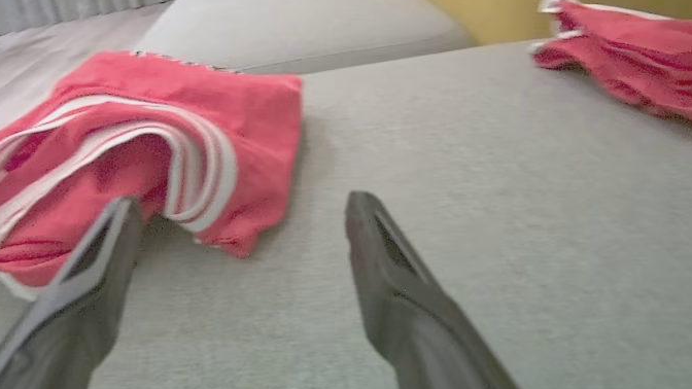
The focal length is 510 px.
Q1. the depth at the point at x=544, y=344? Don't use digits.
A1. nine inches

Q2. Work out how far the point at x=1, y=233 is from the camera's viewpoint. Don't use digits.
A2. eight inches

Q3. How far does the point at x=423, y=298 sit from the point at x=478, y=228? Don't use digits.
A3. eight inches

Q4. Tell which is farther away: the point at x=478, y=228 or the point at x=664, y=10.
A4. the point at x=664, y=10

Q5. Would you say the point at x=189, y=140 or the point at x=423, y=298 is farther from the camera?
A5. the point at x=189, y=140

